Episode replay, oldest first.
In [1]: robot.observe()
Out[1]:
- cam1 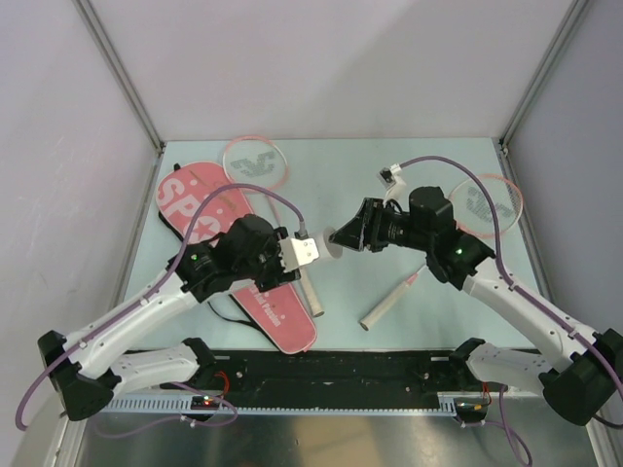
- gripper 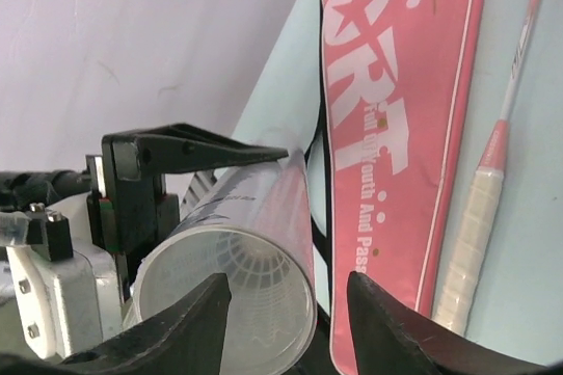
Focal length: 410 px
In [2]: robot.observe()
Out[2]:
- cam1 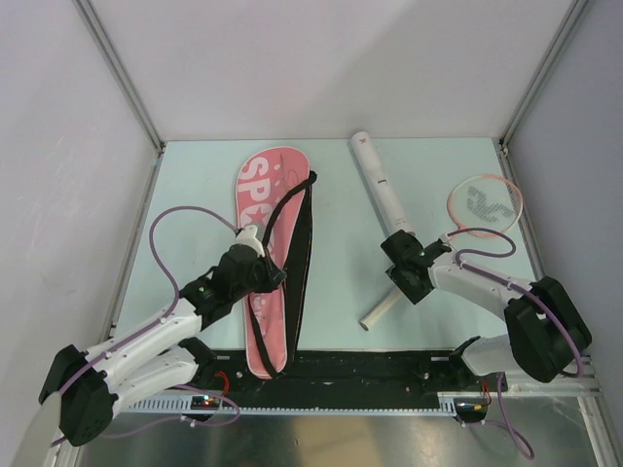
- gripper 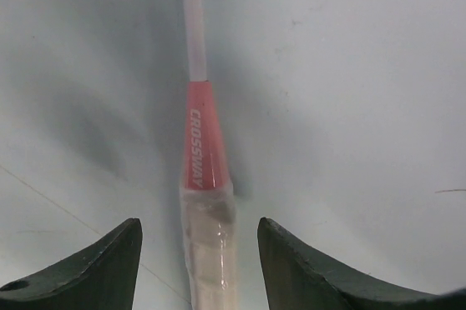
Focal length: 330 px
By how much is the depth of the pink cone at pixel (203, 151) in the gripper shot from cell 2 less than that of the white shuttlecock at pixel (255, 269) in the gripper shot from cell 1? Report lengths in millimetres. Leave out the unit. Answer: 57
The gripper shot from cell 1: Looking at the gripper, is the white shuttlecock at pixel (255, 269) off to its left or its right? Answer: left
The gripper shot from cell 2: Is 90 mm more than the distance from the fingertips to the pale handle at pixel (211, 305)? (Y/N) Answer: Y.
